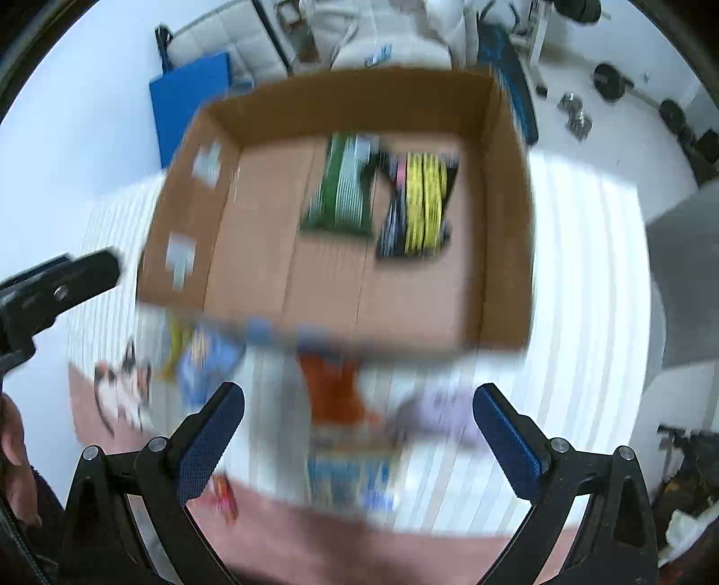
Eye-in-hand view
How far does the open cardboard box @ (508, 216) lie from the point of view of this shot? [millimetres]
178
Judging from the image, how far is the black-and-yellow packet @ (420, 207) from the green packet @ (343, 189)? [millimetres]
76
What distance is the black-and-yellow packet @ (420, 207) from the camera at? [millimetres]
249
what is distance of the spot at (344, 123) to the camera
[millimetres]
264
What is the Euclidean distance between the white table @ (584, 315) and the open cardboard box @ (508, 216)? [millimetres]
148
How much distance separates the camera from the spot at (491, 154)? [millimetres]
202
